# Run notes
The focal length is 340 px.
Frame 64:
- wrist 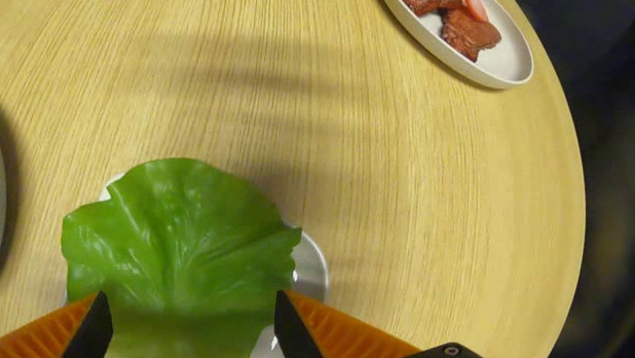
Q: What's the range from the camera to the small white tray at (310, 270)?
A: Around 7.4 inches
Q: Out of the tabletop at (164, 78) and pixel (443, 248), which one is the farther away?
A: Pixel (443, 248)
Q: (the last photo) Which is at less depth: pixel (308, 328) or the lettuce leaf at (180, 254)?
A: Pixel (308, 328)
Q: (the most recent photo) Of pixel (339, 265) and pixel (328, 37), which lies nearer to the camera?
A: Pixel (339, 265)
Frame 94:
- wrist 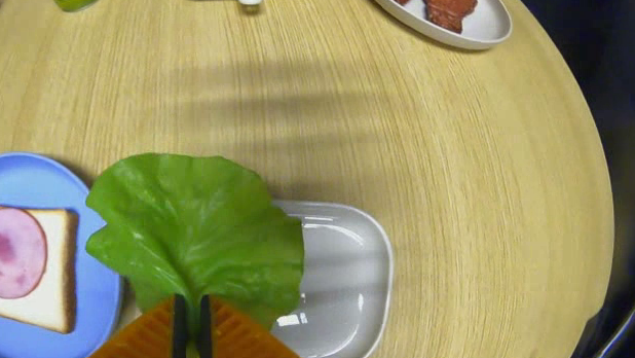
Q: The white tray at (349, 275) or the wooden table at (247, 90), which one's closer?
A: The white tray
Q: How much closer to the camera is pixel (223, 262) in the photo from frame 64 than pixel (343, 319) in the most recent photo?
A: 2.9 inches
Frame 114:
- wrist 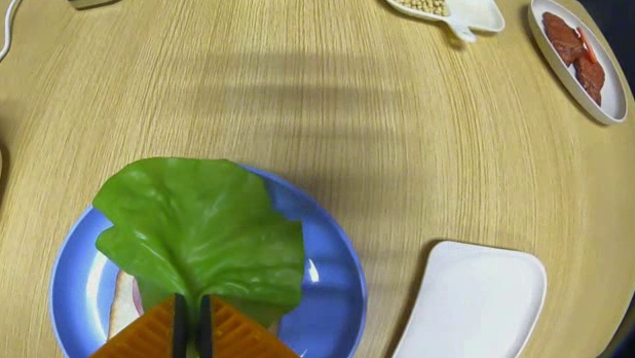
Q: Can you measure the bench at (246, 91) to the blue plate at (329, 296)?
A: Around 7.5 inches
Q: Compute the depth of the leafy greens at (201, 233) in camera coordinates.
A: Around 5.8 inches
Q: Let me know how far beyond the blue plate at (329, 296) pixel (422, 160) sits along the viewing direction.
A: Around 2.2 inches
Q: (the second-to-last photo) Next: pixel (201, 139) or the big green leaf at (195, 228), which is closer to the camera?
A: The big green leaf at (195, 228)
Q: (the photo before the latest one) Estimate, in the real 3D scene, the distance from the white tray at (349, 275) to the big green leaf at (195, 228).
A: Around 4.9 inches
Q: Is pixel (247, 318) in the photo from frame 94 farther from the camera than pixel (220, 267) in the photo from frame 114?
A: No
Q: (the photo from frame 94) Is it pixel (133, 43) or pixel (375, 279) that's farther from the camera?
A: Pixel (133, 43)
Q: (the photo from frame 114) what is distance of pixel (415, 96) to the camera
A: Around 11.1 inches
